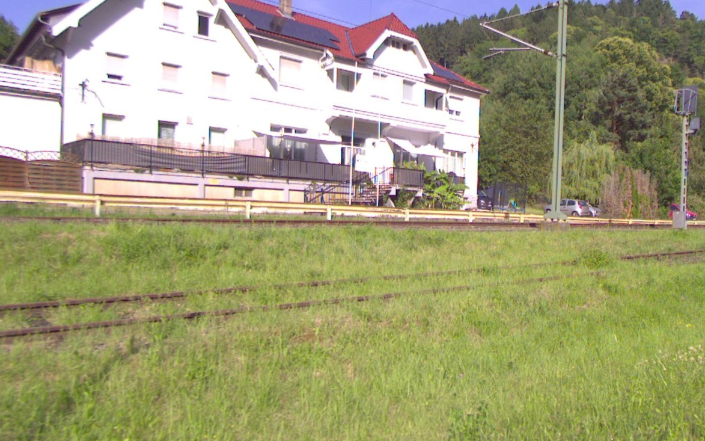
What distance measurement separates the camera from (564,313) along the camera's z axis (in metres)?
7.22

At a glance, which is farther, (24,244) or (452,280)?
(24,244)

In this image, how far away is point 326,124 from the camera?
33.6m

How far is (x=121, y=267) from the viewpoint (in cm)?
956

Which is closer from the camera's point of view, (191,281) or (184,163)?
(191,281)

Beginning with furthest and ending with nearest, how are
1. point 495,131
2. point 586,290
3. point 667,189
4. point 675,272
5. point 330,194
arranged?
point 495,131 > point 667,189 > point 330,194 > point 675,272 > point 586,290

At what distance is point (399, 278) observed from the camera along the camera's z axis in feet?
31.5

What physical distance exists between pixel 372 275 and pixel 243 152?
19.5 metres

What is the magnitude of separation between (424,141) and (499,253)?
85.2 feet

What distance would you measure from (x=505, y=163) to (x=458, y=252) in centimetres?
5558

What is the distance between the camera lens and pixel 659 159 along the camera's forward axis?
160 ft

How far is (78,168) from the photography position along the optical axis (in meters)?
24.0

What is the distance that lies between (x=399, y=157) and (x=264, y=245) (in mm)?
27006

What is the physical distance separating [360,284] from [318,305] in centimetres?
233

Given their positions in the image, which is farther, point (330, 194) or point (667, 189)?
point (667, 189)

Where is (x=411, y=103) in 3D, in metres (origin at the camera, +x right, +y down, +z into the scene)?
(3.65, -6.88, 36.29)

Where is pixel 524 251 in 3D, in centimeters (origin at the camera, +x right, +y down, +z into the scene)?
(414, 72, 1398)

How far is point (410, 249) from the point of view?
12964mm

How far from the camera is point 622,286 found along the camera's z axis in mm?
8633

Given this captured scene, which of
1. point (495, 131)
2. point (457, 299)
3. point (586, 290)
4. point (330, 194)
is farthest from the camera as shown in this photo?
point (495, 131)

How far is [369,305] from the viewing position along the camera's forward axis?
20.5 feet

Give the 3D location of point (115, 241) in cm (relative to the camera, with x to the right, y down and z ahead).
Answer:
(-384, 33, 1022)

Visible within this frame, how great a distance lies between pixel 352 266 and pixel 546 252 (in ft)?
15.2
